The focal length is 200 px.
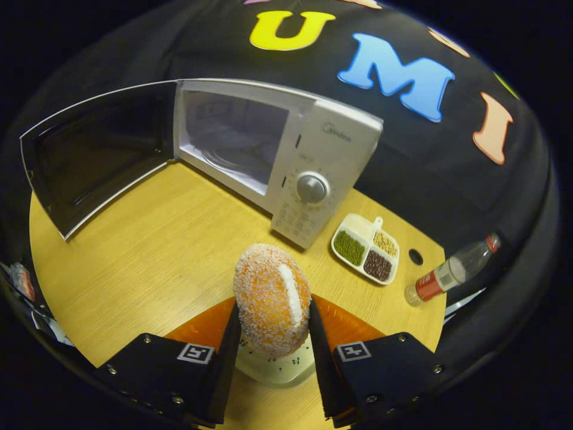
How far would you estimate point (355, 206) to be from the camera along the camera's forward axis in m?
0.47

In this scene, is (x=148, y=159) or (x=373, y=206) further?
(x=373, y=206)

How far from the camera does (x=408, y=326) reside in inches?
9.68

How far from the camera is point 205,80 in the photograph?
23.4 cm

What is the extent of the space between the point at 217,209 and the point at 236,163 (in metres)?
0.12

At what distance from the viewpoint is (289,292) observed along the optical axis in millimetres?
115

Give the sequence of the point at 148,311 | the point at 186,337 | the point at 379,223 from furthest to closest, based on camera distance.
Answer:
1. the point at 379,223
2. the point at 148,311
3. the point at 186,337

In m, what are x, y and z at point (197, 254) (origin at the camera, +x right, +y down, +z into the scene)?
(-0.135, 0.068, 0.264)

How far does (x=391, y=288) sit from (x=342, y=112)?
0.35 m

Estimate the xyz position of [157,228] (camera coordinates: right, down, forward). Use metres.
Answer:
(-0.219, 0.025, 0.270)

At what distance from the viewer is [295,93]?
191mm

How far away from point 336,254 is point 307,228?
0.09 meters

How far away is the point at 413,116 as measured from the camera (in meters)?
0.39

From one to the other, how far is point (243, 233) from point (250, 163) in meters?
0.18

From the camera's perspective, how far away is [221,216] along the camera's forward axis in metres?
0.33

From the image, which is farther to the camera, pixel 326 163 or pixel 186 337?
pixel 326 163

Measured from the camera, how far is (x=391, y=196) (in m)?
0.55

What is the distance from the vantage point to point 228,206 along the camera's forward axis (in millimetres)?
355

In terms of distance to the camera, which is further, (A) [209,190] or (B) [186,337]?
(A) [209,190]

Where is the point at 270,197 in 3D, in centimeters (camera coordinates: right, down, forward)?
(-2.8, -3.4, 32.8)

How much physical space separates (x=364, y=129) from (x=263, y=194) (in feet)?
0.72

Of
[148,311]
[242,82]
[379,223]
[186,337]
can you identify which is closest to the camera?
[186,337]

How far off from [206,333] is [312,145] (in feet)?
0.73
